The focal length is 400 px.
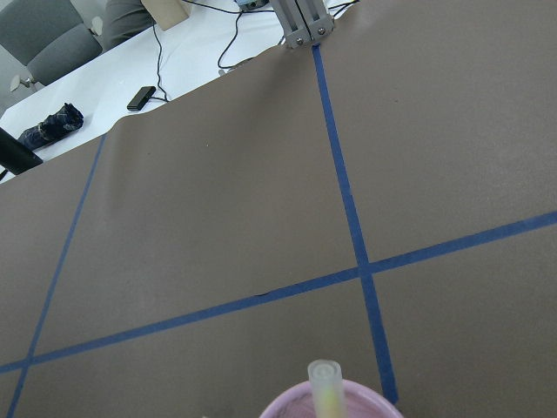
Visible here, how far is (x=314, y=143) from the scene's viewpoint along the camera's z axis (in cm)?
45.1

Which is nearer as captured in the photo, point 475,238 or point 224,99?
point 475,238

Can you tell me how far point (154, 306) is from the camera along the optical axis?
1.377 ft

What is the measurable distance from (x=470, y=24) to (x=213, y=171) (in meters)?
0.34

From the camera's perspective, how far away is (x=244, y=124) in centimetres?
53.1

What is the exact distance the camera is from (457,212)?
327mm

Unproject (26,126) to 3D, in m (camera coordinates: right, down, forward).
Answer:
(-0.783, -0.251, 1.243)

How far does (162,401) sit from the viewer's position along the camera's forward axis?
0.35 m

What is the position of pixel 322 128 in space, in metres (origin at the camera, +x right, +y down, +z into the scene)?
(0.050, -0.090, 0.459)

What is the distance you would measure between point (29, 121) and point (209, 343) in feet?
3.98

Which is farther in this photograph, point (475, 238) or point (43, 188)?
point (43, 188)

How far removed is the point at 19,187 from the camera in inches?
29.47

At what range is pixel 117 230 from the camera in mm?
528

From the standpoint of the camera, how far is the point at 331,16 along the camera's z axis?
1.809 feet

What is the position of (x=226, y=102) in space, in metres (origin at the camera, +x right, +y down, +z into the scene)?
(-0.076, -0.153, 0.585)

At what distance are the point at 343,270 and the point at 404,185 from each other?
9.7 centimetres

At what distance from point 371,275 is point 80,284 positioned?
36.5 cm

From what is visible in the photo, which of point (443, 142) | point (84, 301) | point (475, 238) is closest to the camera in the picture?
point (475, 238)

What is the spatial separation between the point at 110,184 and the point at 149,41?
0.74 metres

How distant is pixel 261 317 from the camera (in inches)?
13.93

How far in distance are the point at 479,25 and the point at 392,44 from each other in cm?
9.5

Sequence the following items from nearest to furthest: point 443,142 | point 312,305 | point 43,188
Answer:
point 312,305 < point 443,142 < point 43,188

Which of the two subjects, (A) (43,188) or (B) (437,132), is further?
(A) (43,188)
